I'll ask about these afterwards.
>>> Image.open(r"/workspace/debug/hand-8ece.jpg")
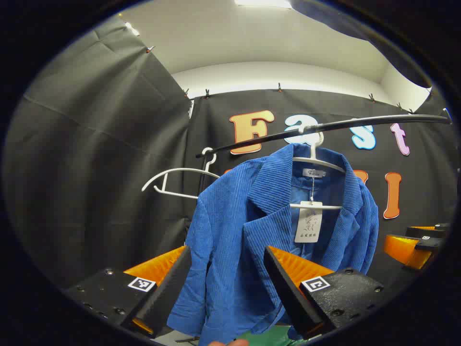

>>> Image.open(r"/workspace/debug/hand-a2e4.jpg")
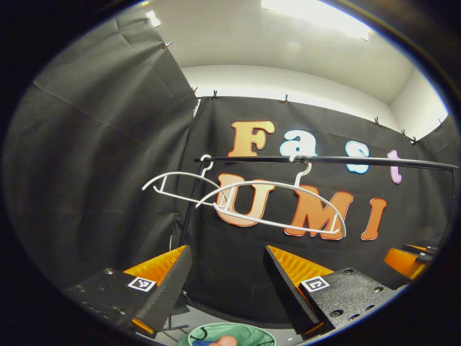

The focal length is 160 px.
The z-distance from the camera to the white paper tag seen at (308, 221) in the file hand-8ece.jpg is two hundred thirty-nine millimetres.
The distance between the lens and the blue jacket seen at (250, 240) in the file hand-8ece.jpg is one hundred ninety-five millimetres.
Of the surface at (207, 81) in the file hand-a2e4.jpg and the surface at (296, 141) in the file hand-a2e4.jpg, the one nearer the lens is the surface at (296, 141) in the file hand-a2e4.jpg.
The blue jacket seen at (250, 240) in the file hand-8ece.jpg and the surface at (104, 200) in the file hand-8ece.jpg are five hundred thirty-nine millimetres apart.
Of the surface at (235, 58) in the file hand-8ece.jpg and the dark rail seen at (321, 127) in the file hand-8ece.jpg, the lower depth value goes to the dark rail seen at (321, 127) in the file hand-8ece.jpg.
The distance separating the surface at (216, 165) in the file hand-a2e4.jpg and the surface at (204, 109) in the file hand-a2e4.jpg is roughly five hundred twenty-five millimetres.
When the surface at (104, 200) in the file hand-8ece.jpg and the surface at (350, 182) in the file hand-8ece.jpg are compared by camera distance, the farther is the surface at (104, 200) in the file hand-8ece.jpg.
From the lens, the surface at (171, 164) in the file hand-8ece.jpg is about eight hundred forty-six millimetres away.
